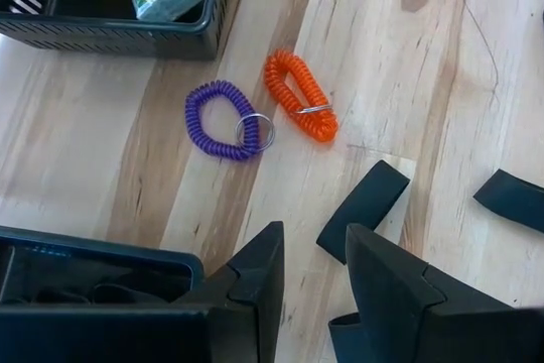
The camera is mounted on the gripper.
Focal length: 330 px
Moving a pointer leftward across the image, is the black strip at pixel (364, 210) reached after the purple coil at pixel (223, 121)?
no

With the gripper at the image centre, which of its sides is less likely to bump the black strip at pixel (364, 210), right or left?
left

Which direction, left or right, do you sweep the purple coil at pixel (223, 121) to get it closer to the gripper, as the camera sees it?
right

